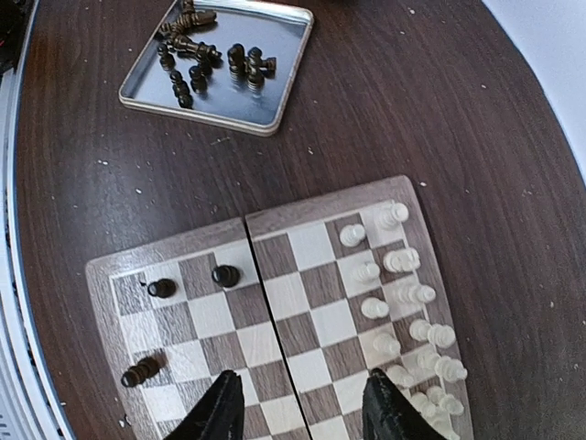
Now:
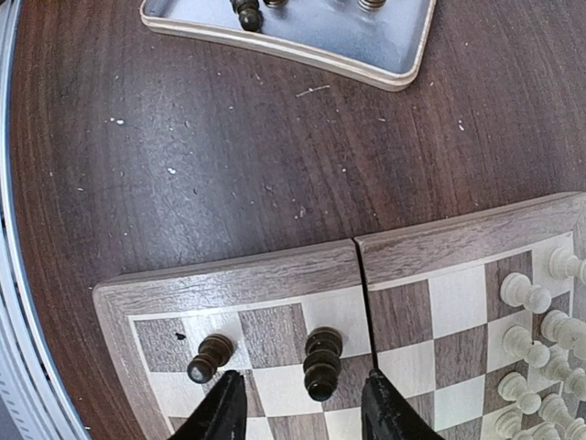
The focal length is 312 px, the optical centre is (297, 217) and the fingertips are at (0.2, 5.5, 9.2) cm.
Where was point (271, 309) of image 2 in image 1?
[197, 258]
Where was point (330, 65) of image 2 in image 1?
[228, 125]
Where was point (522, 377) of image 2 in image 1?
[381, 301]
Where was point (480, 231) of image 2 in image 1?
[317, 203]
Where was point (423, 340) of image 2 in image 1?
[292, 272]
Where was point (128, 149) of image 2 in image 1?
[110, 179]
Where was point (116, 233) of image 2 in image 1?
[100, 231]
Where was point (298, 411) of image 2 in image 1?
[219, 331]
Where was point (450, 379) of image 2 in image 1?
[319, 300]
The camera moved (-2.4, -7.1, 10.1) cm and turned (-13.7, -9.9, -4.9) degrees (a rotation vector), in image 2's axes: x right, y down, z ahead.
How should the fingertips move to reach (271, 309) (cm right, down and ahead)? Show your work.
Match in image 1: (197, 258)
Lens distortion: small
Corrected for the turn = (197, 258) rotated by (13.7, 9.9, 4.9) degrees = (254, 177)
Disparity in y = 177 - 309 = -132 px
Pixels from centre = 177 - 217 = -40 px
Depth = (focal length · move down - pixels from centre · move ahead) / disparity = (312 · (-7.1) - (-40) · 10.1) / (-132) = (-2215.2 - (-404)) / (-132) = -1811.2 / (-132) = 13.7 cm
Right of the camera = (x - centre x) · depth / focal length = (271 - 297) · 13.7 / 312 = -1.1 cm
Down from the camera = (y - centre y) · depth / focal length = (309 - 217) · 13.7 / 312 = 4.0 cm
Offset = (right, down, depth) - fingertips = (-1.1, 4.0, 13.7) - (0.2, 5.5, 9.2) = (-1.3, -1.5, 4.5) cm
Between the fingers? no
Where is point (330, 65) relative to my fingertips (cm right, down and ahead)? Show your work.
Match in image 1: (228, 125)
Lens distortion: too large to triangulate
Depth ≈ 14.6 cm
Right of the camera ≈ 1.7 cm
Down from the camera ≈ -7.8 cm
Offset = (right, down, depth) - fingertips = (1.7, -7.8, 14.6) - (0.2, 5.5, 9.2) = (1.5, -13.3, 5.4) cm
Between the fingers? no
